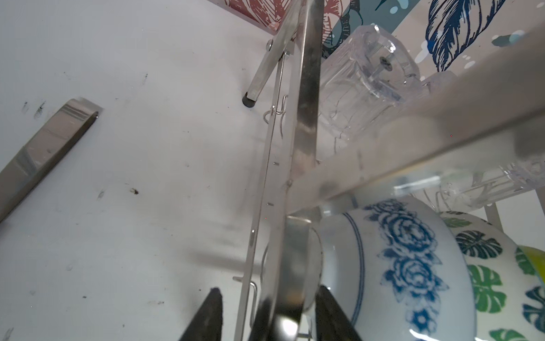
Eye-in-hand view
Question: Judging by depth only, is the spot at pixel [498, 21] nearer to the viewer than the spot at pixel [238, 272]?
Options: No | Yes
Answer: No

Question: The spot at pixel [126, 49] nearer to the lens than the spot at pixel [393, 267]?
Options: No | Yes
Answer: No

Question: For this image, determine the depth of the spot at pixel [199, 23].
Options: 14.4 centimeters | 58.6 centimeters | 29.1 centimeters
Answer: 29.1 centimeters

